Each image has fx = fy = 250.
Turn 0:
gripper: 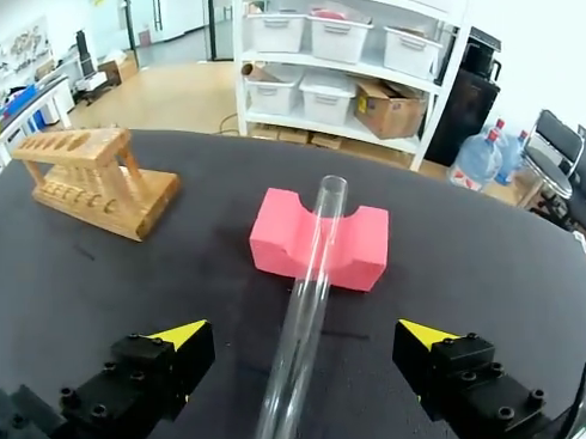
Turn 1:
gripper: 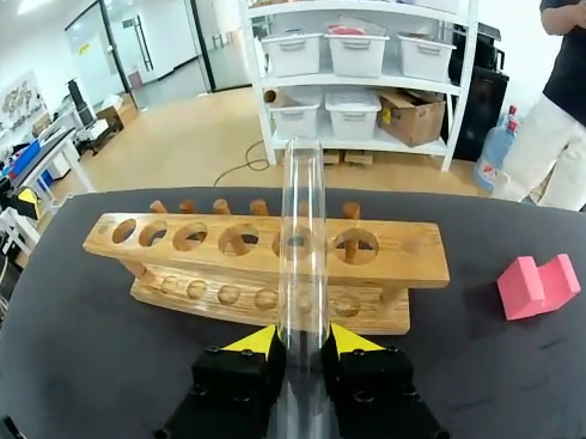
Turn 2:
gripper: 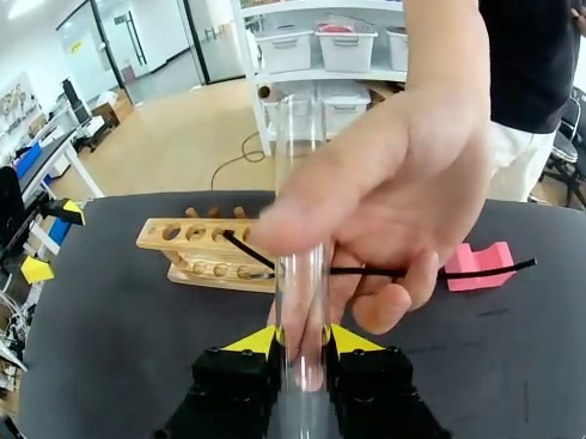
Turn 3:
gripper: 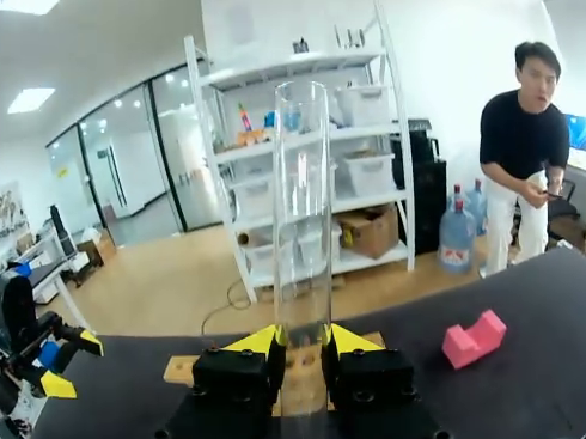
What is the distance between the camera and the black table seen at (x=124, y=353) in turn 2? Around 23.4 centimeters.
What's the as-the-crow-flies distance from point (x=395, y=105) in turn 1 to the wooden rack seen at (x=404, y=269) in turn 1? My estimate is 129.9 centimeters.
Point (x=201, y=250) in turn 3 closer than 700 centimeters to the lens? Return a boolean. True
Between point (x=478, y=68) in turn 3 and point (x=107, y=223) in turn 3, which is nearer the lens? It's point (x=478, y=68) in turn 3.
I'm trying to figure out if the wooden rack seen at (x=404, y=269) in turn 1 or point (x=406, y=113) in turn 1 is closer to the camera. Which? Should be the wooden rack seen at (x=404, y=269) in turn 1.
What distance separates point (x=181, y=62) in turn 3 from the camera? Somewhere near 259.5 centimeters.
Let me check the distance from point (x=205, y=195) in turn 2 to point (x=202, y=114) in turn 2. Around 238.6 centimeters.
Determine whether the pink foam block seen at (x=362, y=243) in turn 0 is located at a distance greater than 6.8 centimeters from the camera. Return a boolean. True
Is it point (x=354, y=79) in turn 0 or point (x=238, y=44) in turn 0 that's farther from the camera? That would be point (x=354, y=79) in turn 0.
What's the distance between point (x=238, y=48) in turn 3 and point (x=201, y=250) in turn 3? They're about 210.1 centimeters apart.
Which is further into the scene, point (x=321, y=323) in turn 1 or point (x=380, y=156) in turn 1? Point (x=380, y=156) in turn 1.
